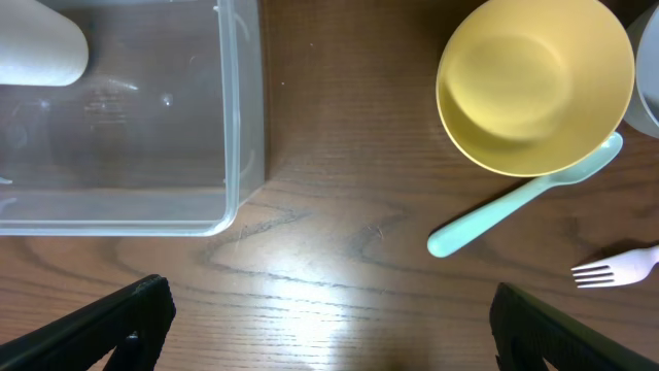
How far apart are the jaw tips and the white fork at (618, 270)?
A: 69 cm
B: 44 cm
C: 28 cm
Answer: C: 28 cm
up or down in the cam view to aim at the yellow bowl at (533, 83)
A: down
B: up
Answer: B: up
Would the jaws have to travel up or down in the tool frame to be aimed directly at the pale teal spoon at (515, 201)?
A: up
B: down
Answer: B: down
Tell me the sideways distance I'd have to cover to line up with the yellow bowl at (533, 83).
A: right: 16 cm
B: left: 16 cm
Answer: A: right: 16 cm
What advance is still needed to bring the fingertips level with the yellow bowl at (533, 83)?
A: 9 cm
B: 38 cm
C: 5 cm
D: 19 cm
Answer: D: 19 cm
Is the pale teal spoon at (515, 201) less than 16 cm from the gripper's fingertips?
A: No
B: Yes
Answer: A: No
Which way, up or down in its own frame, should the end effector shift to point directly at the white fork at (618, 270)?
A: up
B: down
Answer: B: down
